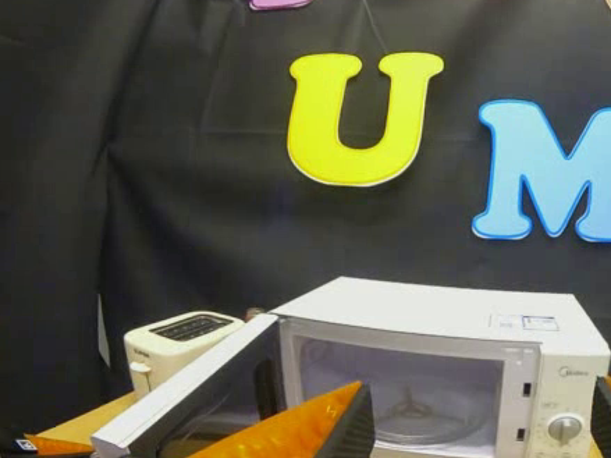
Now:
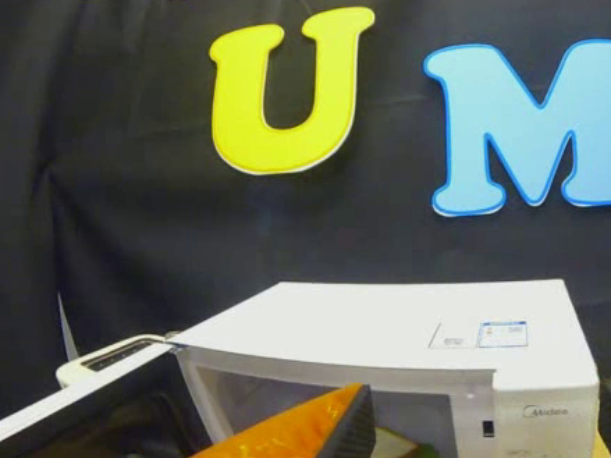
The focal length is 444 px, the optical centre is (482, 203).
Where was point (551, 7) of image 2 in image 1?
[585, 75]
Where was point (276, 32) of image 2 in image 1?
[354, 63]
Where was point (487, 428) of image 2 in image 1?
[527, 389]
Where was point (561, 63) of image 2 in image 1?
[588, 124]
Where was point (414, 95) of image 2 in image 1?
[467, 136]
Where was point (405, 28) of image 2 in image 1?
[465, 77]
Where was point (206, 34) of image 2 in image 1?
[286, 50]
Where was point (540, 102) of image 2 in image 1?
[567, 154]
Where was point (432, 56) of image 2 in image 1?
[486, 105]
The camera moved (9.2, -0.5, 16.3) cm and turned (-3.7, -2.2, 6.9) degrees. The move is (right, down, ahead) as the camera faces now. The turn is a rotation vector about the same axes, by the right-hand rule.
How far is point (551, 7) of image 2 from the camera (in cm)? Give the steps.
In image 1: (585, 75)
Lens distortion: too large to triangulate
Depth ≈ 68.4 cm
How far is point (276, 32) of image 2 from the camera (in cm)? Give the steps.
In image 1: (354, 63)
Lens distortion: too large to triangulate
Depth ≈ 68.5 cm
